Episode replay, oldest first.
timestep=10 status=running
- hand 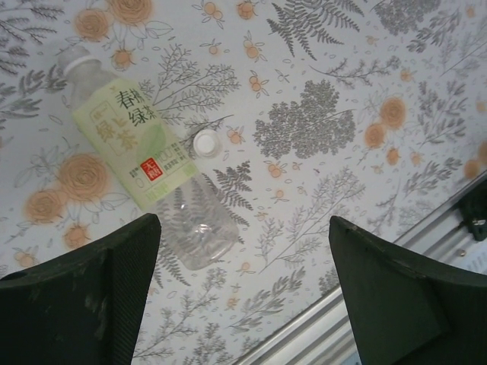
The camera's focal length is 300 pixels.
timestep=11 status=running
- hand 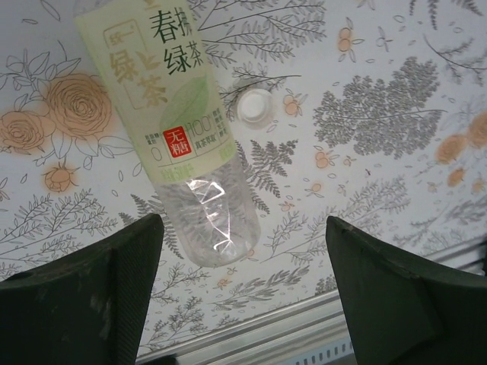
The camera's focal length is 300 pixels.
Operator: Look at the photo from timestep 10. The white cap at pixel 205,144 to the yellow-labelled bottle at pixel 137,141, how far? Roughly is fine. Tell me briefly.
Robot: Straight line: 9 cm.
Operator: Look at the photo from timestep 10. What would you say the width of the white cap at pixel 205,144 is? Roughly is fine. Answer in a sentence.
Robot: I'd put it at 3 cm.
